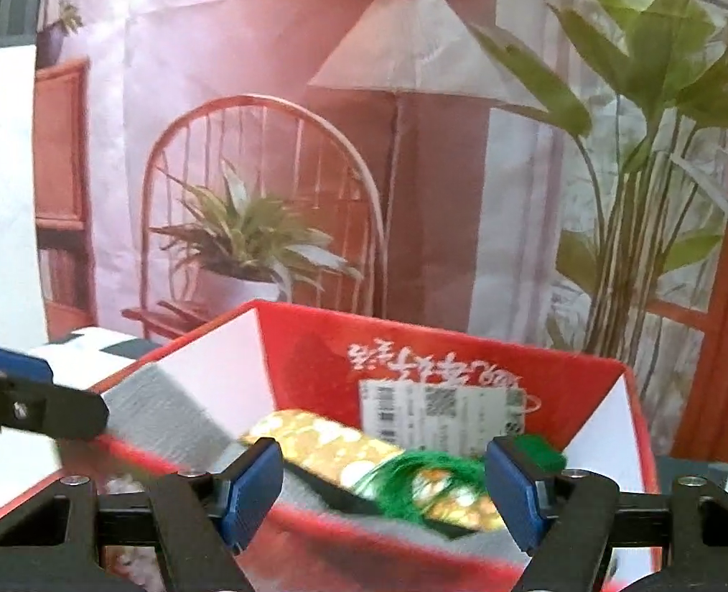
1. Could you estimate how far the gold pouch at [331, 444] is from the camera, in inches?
13.3 inches
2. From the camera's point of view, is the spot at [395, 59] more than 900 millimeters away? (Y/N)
N
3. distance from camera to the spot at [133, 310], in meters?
0.848 meters
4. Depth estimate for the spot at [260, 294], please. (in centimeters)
73.1 centimeters
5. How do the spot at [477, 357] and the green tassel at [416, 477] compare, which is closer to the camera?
The green tassel at [416, 477]
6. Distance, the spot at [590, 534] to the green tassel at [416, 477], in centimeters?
25.8 centimeters
